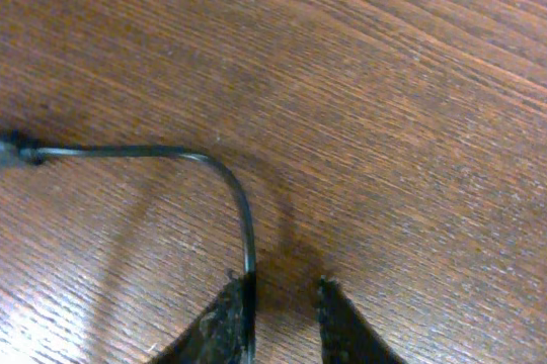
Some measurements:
Q1. How far left or right of the fingertips is the plug, in cm?
A1. left by 8.7

Q2. Quick check: fingertips to the plug, along the approach axis, how far, in cm? Just the number.
A2. 2.2

